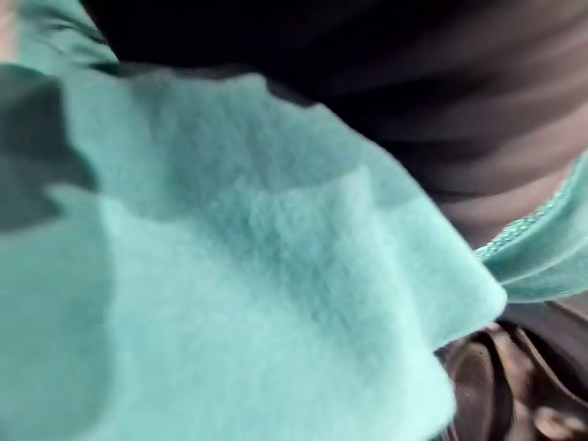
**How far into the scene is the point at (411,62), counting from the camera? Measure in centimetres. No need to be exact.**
6 cm

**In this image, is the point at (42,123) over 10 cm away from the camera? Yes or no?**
no

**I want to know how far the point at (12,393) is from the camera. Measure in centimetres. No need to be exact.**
4 cm

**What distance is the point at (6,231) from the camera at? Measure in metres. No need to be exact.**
0.06 m

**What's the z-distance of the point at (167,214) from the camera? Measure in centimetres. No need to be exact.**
7 cm

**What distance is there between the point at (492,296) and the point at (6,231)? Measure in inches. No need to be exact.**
5 in

